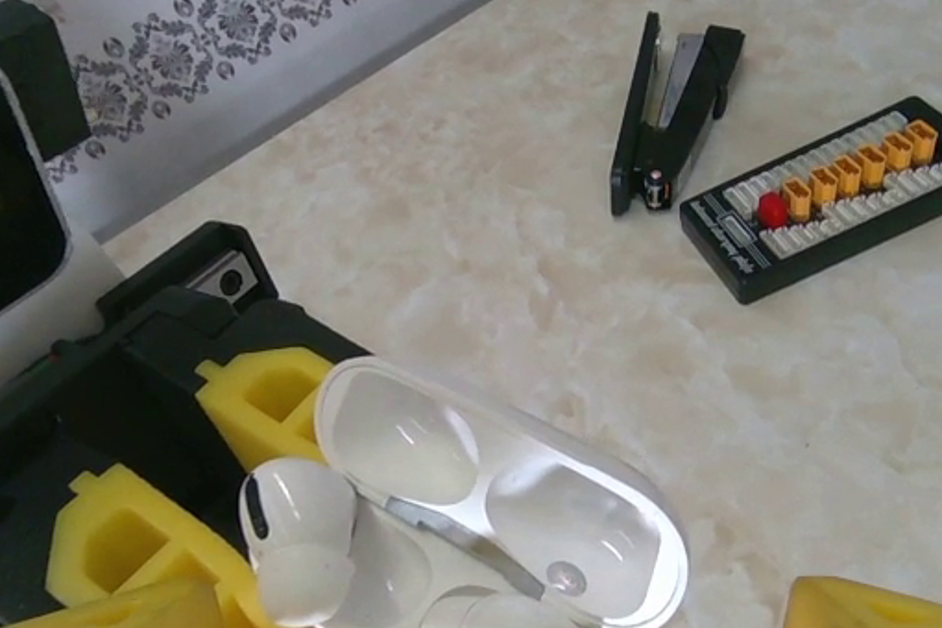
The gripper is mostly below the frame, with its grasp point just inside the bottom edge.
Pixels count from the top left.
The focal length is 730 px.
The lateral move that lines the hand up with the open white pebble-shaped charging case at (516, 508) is 0.2cm right.
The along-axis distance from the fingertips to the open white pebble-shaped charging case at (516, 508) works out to 1.2cm.
